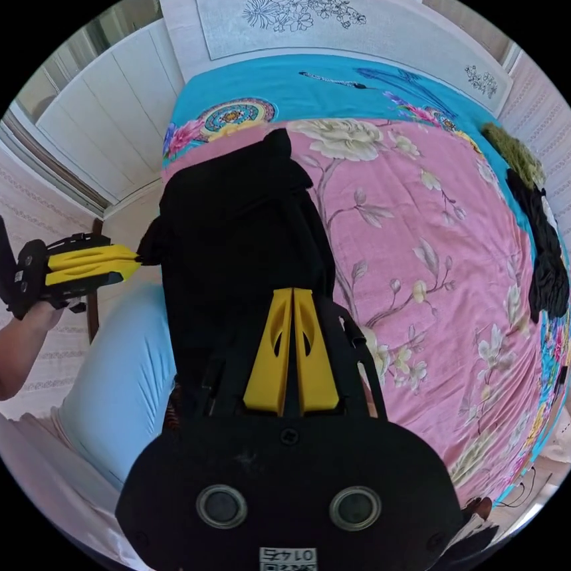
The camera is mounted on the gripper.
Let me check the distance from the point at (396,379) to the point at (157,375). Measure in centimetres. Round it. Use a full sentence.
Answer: The vector from the point at (396,379) to the point at (157,375) has a length of 41 cm.
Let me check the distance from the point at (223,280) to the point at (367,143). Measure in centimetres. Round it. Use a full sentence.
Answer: The vector from the point at (223,280) to the point at (367,143) has a length of 38 cm.
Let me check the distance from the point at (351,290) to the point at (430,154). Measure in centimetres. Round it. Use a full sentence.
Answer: The vector from the point at (351,290) to the point at (430,154) has a length of 40 cm.
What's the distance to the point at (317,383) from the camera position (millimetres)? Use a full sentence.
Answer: The depth of the point at (317,383) is 63 mm.
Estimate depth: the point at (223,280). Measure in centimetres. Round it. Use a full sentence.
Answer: Relative to the camera, the point at (223,280) sits at a depth of 23 cm.
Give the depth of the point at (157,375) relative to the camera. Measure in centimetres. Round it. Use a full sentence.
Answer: In camera coordinates, the point at (157,375) has a depth of 28 cm.
